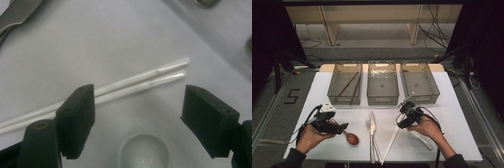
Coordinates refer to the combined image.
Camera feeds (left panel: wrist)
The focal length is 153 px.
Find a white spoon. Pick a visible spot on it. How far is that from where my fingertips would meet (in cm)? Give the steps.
Where the fingertips would meet: pixel (136, 92), depth ≈ 11.2 cm
White spoon: pixel (144, 153), depth ≈ 14.0 cm
Ahead = object depth − fingertip depth = 14.0 − 11.2 = 2.8 cm
Right of the fingertips ≈ 0.9 cm
Down from the fingertips ≈ 5.8 cm
Distance = √(ahead² + right² + down²) = √(2.8² + 0.9² + 5.8²) = 6.5 cm
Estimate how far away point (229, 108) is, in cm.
7.0
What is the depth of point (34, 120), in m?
0.14
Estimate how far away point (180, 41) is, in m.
0.15
